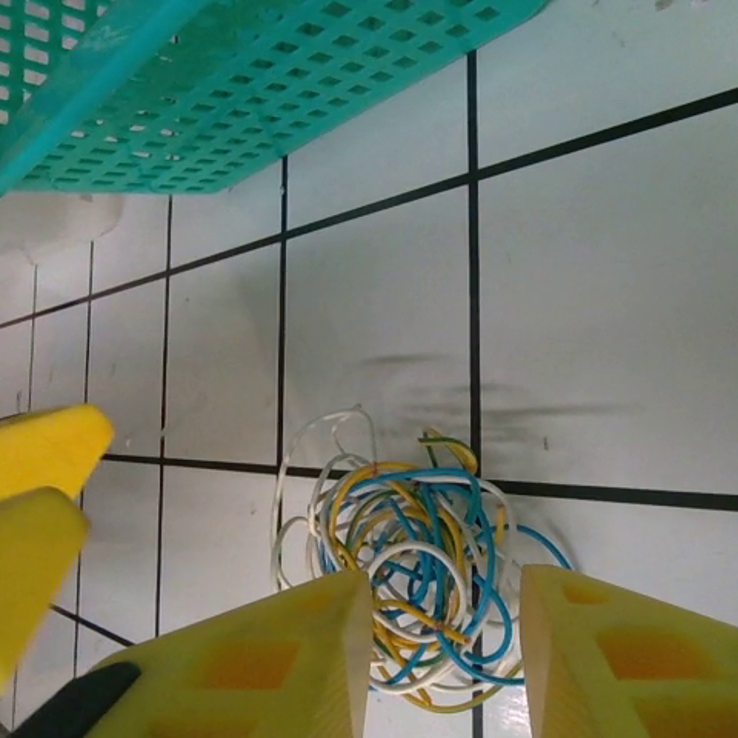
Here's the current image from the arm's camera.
gripper to the teal basket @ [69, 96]: go left or go right?
left

In image space from the wrist cam, does the gripper go up or down toward the teal basket?
up

Forward gap along the gripper's pointing direction between gripper tips and the teal basket? Round it.
0.09 m

